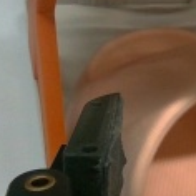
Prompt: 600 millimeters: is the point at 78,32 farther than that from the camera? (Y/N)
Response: N

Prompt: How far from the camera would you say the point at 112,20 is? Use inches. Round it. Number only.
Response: 12

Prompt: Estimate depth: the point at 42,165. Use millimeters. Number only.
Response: 192

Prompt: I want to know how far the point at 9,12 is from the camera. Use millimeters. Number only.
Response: 310

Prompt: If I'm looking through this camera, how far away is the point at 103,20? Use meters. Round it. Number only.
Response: 0.30

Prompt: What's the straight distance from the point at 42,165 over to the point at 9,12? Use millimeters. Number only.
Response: 163

